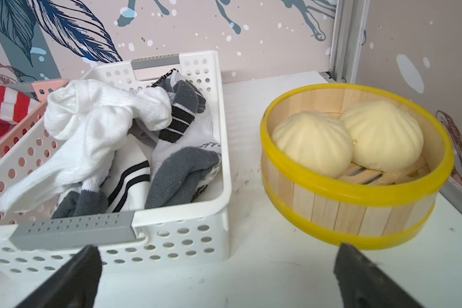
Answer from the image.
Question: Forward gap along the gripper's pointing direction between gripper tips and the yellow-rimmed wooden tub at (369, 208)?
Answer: 0.069 m forward.

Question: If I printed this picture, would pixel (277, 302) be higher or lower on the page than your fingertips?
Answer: In the picture, pixel (277, 302) appears lower than the fingertips.

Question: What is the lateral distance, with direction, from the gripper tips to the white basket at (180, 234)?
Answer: My estimate is 0.027 m left.

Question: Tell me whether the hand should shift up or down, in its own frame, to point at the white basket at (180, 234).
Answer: The gripper should go down.

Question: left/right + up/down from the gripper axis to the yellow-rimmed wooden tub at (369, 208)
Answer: It's 0.111 m right and 0.046 m down.

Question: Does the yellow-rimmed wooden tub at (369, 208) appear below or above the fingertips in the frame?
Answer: In the frame, the yellow-rimmed wooden tub at (369, 208) is above the fingertips.

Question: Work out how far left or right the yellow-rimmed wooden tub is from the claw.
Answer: Roughly 0.111 m right.

